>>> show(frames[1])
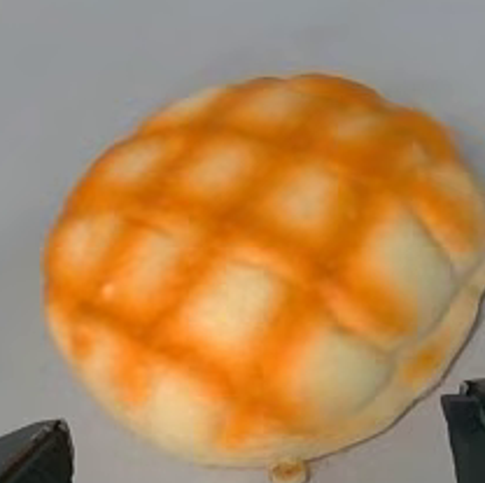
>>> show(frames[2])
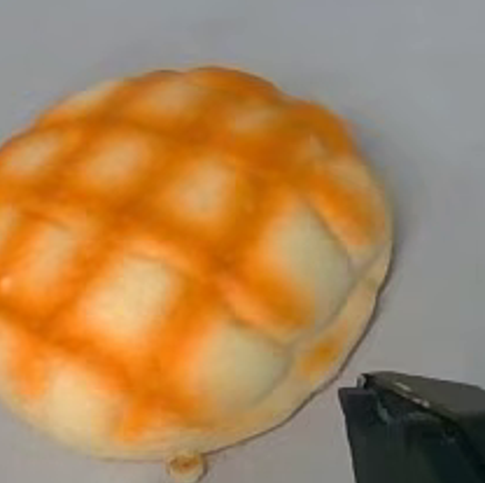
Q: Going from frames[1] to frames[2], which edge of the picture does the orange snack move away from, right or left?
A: right
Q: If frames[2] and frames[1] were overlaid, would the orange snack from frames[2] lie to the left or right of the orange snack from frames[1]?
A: left
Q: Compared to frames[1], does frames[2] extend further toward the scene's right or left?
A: right
